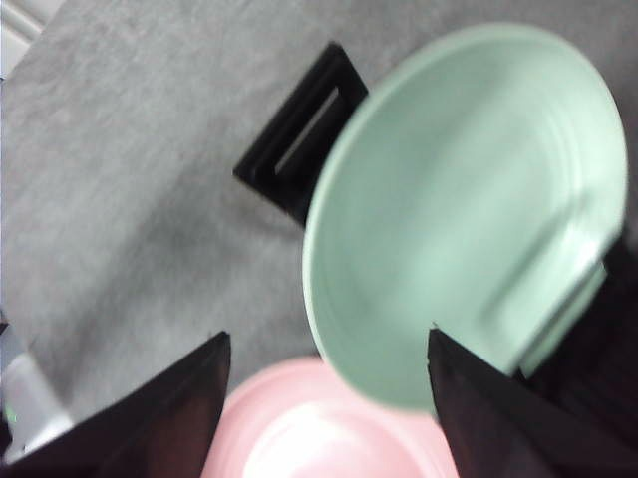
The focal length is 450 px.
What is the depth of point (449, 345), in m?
0.108
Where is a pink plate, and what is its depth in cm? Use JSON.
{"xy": [319, 429], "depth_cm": 32.8}
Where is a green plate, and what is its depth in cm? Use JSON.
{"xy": [469, 199], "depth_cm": 24.8}
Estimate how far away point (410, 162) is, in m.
0.222
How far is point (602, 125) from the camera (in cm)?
23.8
